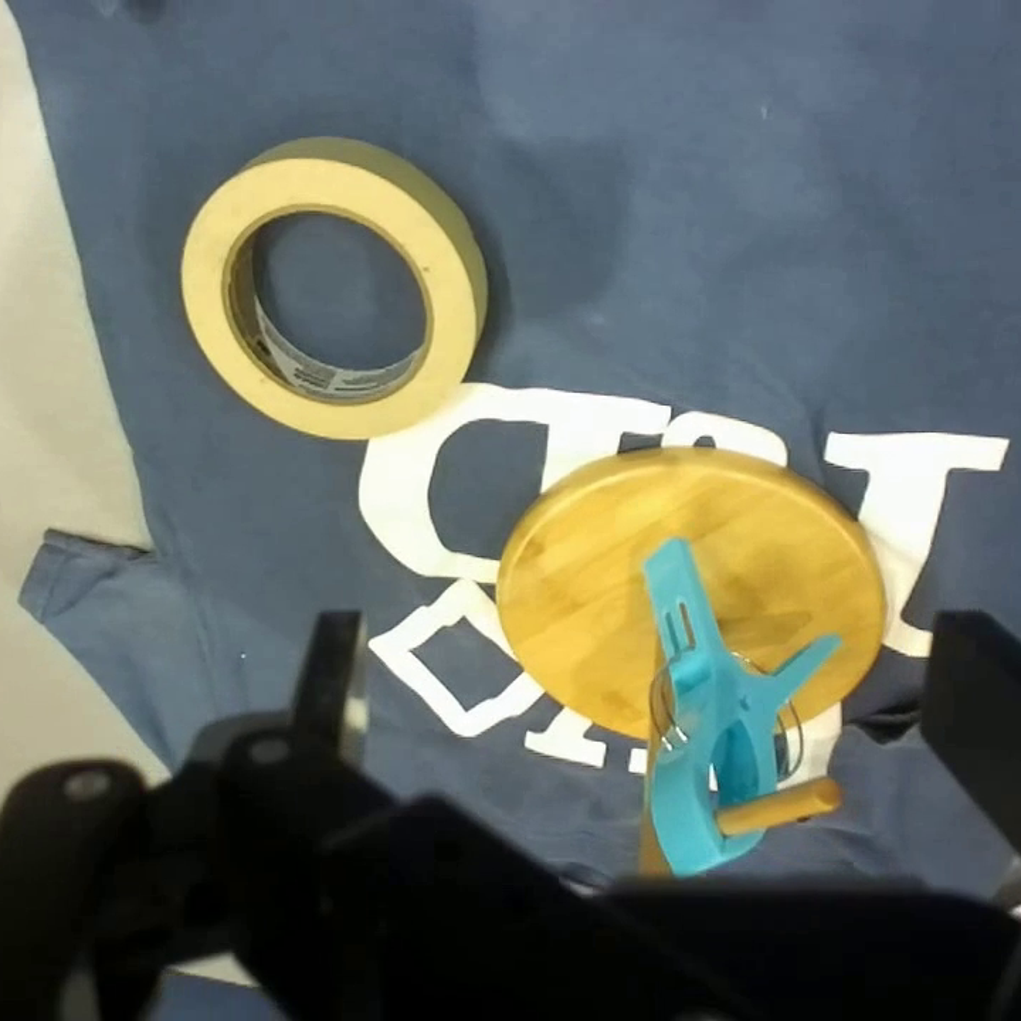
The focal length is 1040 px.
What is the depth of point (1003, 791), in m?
0.14
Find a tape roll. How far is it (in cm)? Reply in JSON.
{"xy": [316, 175], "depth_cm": 34.7}
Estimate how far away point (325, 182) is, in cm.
34.7
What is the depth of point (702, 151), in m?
0.34
